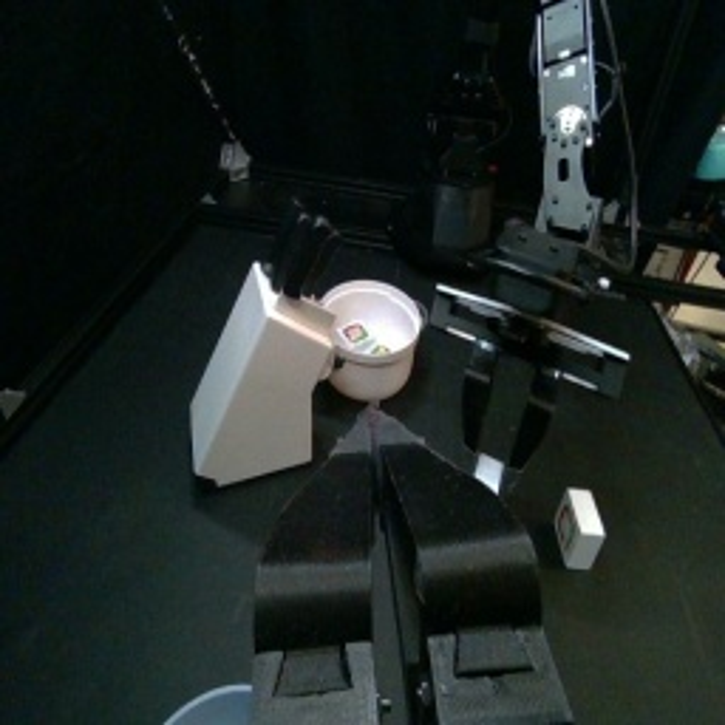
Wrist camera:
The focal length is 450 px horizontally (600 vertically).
- Tell me which of the spot at [134, 672] and the spot at [451, 128] is more distant from the lens. Reply in plain English.
- the spot at [451, 128]
- How long would a straight line from the spot at [666, 205] to the spot at [624, 649] be? Reply in plain English.
- Approximately 751 millimeters.
- depth of the small white pot
Reply in plain English. If something is missing from the image, reply null.
- Its depth is about 583 millimeters.
